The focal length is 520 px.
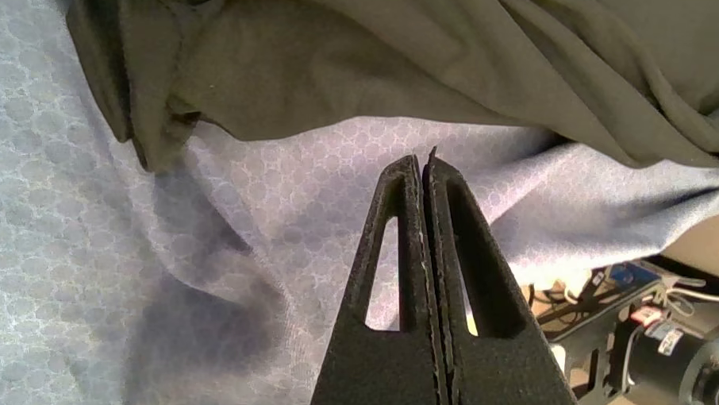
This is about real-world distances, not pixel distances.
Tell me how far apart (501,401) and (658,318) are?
0.602m

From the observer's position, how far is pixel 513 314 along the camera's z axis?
89mm

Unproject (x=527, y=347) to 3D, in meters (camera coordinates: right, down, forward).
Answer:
(0.026, 0.023, 0.081)

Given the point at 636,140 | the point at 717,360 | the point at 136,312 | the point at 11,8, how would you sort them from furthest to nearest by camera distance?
the point at 717,360
the point at 636,140
the point at 136,312
the point at 11,8

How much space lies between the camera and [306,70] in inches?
6.71

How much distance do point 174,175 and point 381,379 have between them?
0.341 ft

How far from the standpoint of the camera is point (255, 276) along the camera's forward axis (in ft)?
0.511

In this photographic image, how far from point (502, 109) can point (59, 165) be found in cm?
16.5

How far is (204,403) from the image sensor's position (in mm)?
169

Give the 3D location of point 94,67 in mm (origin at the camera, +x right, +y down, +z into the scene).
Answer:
(-66, -34, 129)

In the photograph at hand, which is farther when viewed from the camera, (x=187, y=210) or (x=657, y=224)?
(x=657, y=224)

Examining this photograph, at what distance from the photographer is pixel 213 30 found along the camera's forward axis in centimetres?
13.6

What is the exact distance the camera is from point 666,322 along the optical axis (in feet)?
1.887

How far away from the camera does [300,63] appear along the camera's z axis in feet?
0.549

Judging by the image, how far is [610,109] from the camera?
10.20 inches

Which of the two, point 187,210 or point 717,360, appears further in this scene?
point 717,360

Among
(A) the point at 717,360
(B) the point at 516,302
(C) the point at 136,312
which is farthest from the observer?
(A) the point at 717,360

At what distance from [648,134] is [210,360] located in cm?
25.6

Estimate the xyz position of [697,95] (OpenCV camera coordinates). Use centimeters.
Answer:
(22.6, -7.2, 33.7)

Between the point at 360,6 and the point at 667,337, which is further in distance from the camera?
the point at 667,337

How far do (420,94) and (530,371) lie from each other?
0.460ft

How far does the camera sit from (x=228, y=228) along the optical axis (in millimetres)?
159
